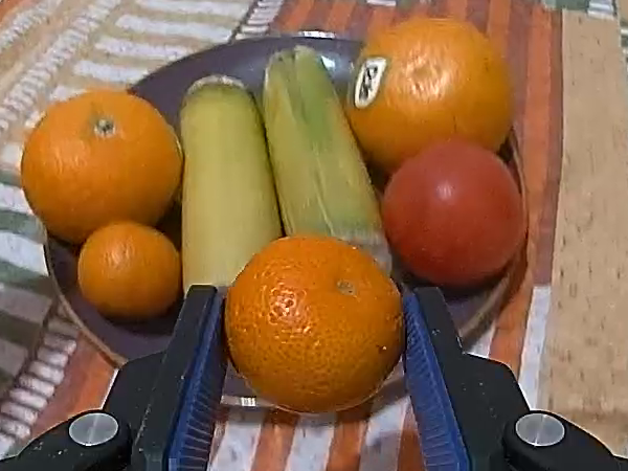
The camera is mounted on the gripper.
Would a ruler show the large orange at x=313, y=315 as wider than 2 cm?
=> Yes
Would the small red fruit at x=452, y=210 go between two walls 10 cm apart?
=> Yes
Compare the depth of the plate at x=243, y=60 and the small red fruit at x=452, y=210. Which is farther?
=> The plate
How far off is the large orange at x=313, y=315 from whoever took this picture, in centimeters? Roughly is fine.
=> 10 cm
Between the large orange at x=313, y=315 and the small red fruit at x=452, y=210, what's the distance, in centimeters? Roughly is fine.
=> 11 cm
